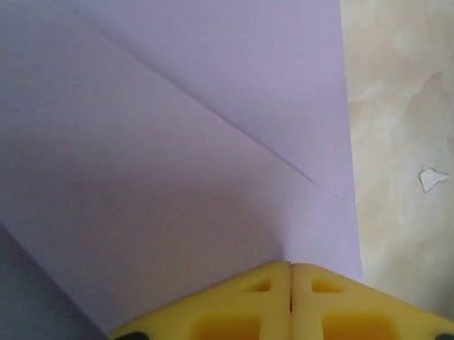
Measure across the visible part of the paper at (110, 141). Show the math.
Physical size ≈ 3.2 cm
Endpoints: (31, 255), (159, 71)
Size in pixels = √((159 - 31)² + (255 - 71)²) = 224 px
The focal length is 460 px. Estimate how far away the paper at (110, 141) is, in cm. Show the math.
Distance from the camera = focal length × physical size / size in pixels = 460 × 3.2 / 224 = 6.6 cm
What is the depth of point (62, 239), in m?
0.065
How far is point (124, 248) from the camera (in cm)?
7.1
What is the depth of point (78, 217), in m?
0.066
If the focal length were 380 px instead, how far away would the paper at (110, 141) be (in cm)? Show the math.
Distance from the camera = focal length × physical size / size in pixels = 380 × 3.2 / 224 = 5.4 cm
